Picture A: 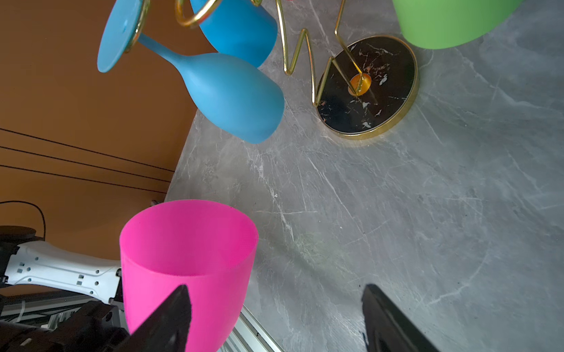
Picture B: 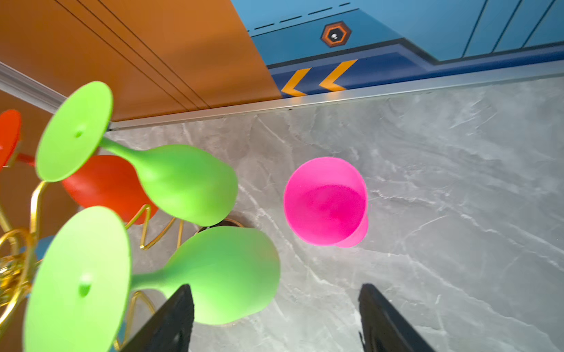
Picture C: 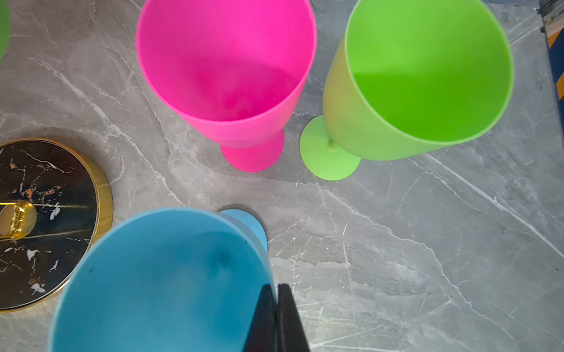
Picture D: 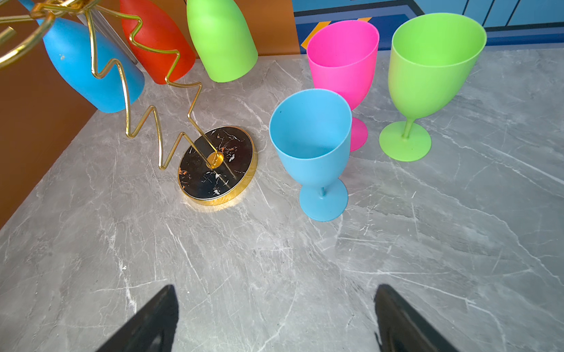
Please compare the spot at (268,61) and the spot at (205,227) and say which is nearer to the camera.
spot at (205,227)
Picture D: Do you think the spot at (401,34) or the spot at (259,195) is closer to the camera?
spot at (401,34)
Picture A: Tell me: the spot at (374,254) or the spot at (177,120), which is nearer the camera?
spot at (374,254)
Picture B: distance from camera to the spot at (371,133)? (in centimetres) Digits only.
40.4
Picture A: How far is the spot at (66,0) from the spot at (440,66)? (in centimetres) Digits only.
73.0
